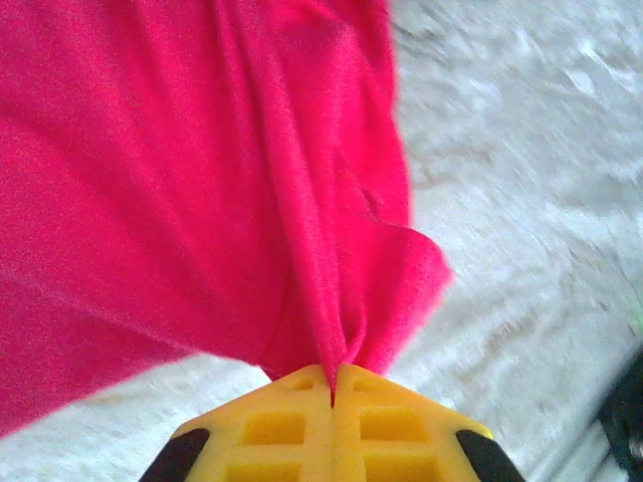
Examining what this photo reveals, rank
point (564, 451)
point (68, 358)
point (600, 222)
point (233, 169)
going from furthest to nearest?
point (600, 222) > point (564, 451) > point (233, 169) > point (68, 358)

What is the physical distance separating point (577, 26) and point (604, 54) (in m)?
0.038

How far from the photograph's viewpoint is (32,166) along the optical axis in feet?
0.462

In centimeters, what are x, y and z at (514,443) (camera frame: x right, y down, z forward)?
(11.5, 12.3, 23.8)

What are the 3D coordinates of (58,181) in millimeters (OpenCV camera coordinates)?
(-99, -22, 144)

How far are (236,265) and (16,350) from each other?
3.15 inches

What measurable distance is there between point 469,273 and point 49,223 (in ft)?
0.684

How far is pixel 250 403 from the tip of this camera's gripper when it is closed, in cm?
2.6

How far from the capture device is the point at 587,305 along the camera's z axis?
283mm

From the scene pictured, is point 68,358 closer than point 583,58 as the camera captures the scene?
Yes

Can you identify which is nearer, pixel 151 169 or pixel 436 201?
pixel 151 169

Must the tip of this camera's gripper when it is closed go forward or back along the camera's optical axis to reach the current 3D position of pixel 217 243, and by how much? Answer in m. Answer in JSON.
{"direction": "forward", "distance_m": 0.070}

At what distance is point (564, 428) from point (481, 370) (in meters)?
0.088

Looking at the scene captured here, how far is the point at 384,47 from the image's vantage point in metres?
0.211

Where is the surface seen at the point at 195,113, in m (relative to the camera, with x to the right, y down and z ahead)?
(-0.056, -0.054, 0.167)

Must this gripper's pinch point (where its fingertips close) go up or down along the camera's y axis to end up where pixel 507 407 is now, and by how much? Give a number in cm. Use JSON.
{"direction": "down", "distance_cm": 6.6}

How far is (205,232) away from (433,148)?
14.0cm

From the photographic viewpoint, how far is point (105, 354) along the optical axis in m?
0.146

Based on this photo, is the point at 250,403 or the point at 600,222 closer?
the point at 250,403

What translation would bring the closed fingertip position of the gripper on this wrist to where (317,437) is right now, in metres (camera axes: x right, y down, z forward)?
(-0.003, -0.004, -0.031)

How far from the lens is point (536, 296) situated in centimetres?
25.9

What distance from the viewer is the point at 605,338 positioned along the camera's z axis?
0.950 feet

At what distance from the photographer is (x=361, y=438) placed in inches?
2.49

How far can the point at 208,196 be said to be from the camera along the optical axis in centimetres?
16.5

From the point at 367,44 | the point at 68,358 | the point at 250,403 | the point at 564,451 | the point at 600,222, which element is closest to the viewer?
the point at 250,403

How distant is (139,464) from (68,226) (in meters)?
0.094

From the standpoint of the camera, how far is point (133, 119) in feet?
0.511
